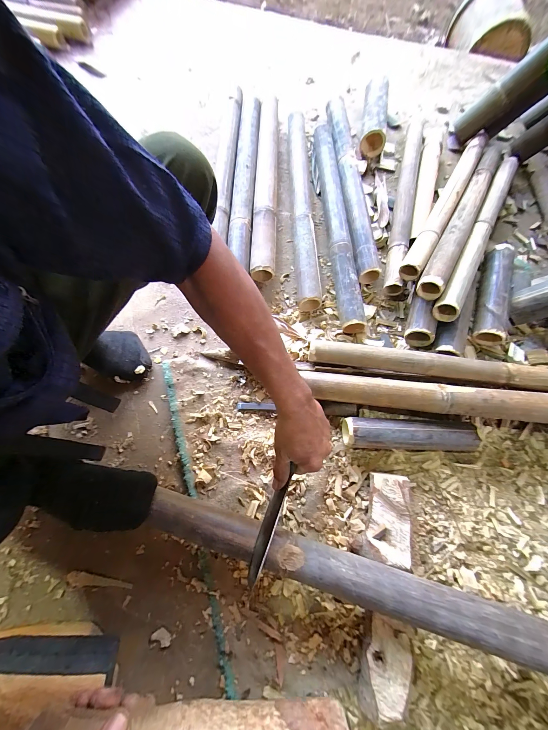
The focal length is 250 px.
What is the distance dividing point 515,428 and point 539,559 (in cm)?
23.2

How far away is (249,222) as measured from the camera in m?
0.617

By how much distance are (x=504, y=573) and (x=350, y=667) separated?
31.5cm

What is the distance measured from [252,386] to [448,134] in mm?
998

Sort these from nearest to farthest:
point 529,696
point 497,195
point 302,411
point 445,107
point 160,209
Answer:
point 160,209, point 302,411, point 529,696, point 497,195, point 445,107

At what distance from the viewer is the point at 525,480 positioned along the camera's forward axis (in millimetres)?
499

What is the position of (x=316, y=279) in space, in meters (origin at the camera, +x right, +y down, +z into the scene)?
(0.096, -0.192, 0.568)

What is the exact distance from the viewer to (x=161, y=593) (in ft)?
1.429

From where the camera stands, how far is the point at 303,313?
1.988ft

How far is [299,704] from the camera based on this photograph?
0.717 ft

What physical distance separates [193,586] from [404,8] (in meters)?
2.553

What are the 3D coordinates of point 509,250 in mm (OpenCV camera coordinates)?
(560, -272, 602)

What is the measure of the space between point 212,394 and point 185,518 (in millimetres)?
226

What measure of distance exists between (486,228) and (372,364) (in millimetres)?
443

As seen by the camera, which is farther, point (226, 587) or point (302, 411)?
point (226, 587)

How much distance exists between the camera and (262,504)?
0.478 meters

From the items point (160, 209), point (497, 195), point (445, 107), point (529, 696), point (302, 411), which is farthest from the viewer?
point (445, 107)

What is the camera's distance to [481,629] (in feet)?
1.132

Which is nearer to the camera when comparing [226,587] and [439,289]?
[226,587]

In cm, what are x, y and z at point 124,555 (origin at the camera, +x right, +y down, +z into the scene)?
(-26.2, 33.4, 44.4)

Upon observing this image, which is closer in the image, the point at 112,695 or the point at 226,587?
the point at 112,695

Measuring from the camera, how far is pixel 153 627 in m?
0.419

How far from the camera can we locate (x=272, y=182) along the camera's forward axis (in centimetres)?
64.5
